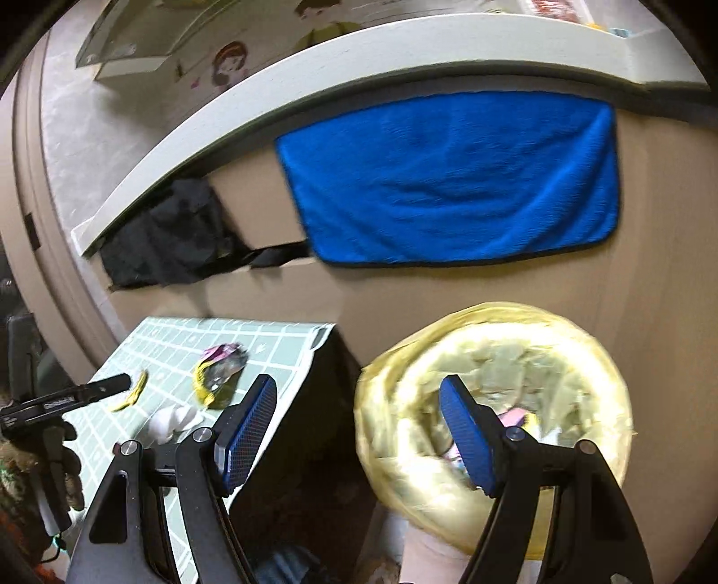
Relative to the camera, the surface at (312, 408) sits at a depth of 0.32 metres.
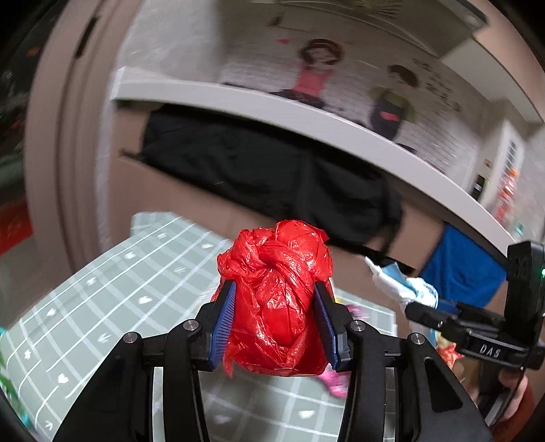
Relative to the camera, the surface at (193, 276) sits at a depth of 0.35 metres.
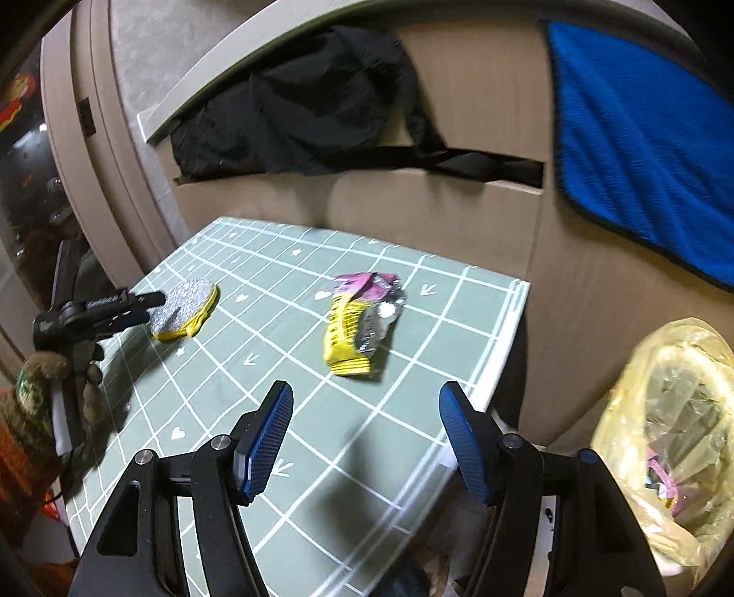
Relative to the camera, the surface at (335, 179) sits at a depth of 0.32 metres.
